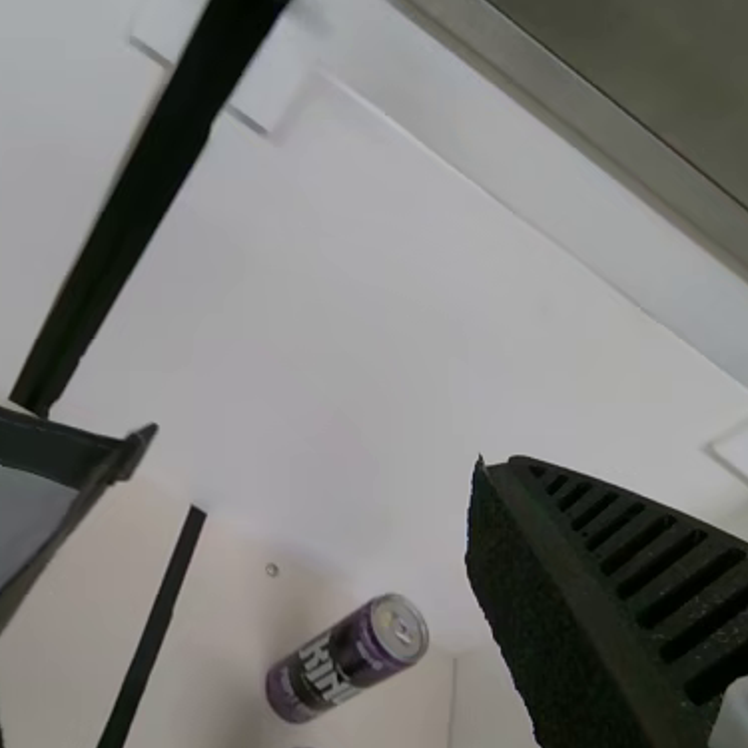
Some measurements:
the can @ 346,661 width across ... 0.054 meters.
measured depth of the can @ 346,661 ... 0.597 meters.
